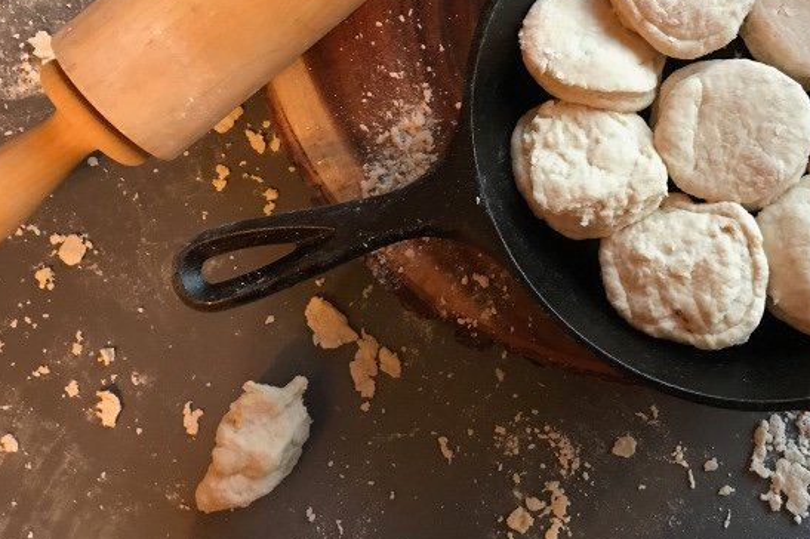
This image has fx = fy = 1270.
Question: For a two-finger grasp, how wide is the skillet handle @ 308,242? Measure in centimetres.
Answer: 2.8

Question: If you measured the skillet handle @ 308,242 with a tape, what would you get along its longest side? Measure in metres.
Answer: 0.117

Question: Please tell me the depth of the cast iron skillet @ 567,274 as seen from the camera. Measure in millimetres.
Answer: 580

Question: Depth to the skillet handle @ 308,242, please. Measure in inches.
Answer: 21.6

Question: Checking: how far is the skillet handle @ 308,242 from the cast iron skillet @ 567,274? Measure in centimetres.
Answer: 11.9

